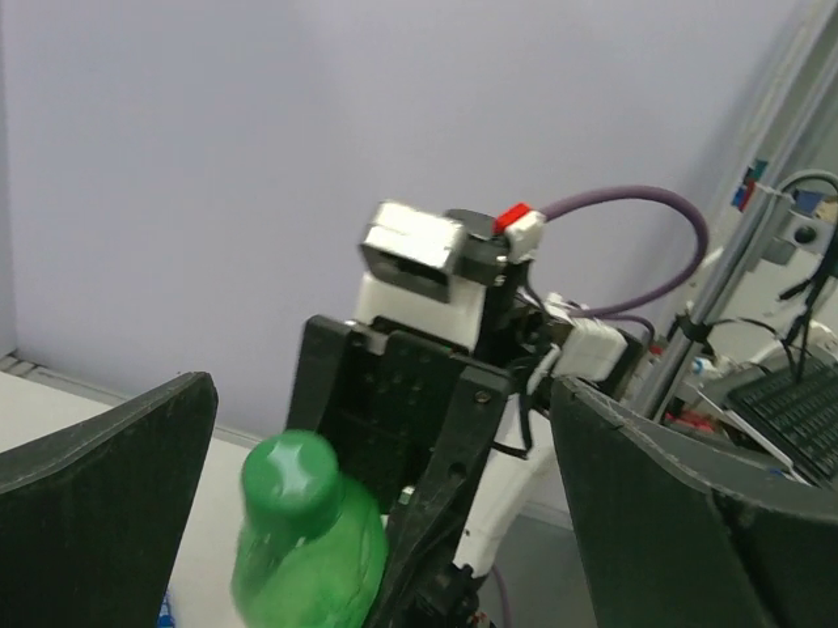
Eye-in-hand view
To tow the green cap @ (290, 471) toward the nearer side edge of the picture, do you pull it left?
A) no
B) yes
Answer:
B
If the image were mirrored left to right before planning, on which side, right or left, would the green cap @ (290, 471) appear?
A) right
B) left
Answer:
A
